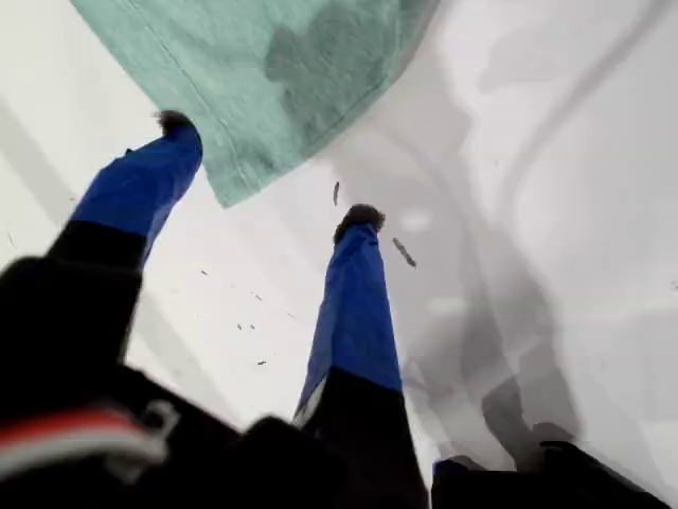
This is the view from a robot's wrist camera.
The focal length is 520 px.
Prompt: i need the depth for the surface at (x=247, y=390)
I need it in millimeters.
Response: Around 310 millimeters.

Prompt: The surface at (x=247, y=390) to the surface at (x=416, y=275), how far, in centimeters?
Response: ~14.2 centimeters

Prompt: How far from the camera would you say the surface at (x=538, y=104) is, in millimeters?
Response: The depth is 175 millimeters.

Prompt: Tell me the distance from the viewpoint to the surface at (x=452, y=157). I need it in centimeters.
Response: Looks like 19.3 centimeters.

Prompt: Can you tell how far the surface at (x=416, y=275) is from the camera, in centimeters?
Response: Maybe 22.5 centimeters.

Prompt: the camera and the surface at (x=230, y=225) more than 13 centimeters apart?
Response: Yes.

